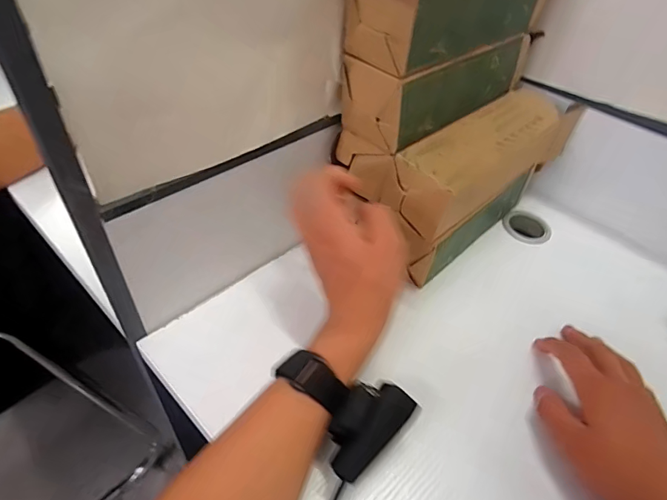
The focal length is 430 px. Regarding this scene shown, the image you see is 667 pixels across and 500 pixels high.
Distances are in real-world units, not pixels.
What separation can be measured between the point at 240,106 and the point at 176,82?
0.050 meters

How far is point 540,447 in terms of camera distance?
33.5cm

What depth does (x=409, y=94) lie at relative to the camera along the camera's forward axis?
35.6 centimetres

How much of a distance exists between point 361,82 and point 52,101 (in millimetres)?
224

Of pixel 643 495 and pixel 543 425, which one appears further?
pixel 543 425

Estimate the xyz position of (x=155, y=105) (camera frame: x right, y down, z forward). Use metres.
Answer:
(-0.117, -0.095, 0.289)

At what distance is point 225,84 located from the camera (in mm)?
311

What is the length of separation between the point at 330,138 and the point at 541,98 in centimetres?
26.0

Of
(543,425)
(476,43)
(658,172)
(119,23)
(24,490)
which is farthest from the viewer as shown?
(24,490)

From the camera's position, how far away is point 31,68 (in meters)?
0.222

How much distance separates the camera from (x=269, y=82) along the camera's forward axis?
1.097ft

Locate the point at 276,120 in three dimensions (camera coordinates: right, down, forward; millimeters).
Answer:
(-46, -107, 360)

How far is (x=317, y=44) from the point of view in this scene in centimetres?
35.4

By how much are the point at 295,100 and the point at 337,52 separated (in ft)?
0.183

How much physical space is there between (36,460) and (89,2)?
53.17 inches

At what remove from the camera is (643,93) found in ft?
1.507

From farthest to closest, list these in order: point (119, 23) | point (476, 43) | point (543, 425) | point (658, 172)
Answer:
point (658, 172) > point (476, 43) > point (543, 425) > point (119, 23)

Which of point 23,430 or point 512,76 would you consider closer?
point 512,76

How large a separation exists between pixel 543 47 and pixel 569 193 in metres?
0.217

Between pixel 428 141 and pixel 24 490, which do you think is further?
pixel 24 490

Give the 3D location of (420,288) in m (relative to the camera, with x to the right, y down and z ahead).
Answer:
(0.092, 0.040, 0.448)

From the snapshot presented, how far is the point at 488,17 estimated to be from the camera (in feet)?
1.239

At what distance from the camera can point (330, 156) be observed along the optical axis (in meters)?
0.422
